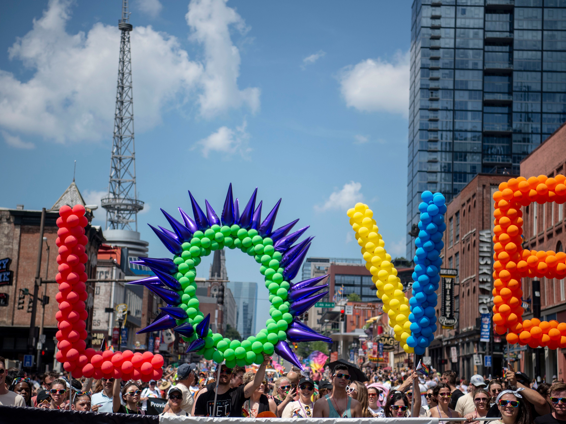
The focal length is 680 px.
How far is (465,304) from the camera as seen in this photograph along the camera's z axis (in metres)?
60.1

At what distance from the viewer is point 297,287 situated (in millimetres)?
9305

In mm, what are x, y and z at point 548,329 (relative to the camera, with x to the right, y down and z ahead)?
(4094, 1822, 10482)

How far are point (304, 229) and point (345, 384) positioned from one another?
2249 mm

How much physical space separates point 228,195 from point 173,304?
1.67m

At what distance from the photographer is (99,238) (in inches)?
2591

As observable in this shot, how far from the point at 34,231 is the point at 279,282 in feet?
175

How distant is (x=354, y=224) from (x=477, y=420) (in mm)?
3897

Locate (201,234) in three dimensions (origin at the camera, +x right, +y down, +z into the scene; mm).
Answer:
(-1104, 303, 9251)

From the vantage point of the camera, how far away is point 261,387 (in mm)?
10899

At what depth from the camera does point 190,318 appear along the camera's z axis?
347 inches

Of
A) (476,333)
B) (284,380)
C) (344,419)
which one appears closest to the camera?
(344,419)

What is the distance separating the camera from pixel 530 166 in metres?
44.7

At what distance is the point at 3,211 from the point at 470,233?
3962 centimetres

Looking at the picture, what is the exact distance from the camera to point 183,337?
28.5 ft

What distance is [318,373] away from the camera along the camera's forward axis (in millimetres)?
26577

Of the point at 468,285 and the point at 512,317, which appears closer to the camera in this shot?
the point at 512,317

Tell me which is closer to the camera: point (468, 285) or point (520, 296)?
point (520, 296)

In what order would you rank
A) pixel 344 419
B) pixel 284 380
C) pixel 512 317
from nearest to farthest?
pixel 344 419 → pixel 512 317 → pixel 284 380

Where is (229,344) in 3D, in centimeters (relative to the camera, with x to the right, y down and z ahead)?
(-69, 172, 877)

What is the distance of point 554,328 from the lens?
1051 cm

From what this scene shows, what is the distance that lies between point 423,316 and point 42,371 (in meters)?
39.1

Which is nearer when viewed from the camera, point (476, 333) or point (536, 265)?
point (536, 265)
